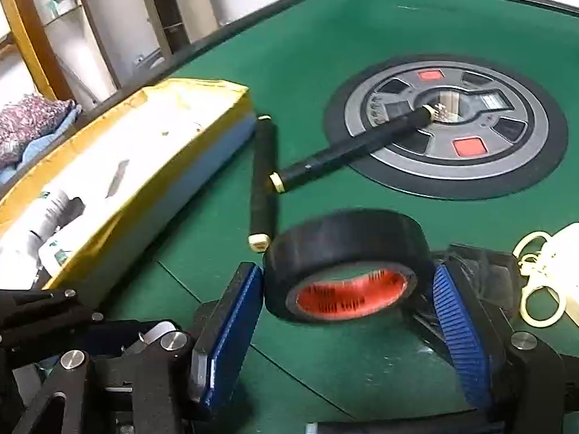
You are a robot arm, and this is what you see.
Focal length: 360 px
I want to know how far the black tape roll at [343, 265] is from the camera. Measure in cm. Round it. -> 10cm
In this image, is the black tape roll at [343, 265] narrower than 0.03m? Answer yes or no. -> no
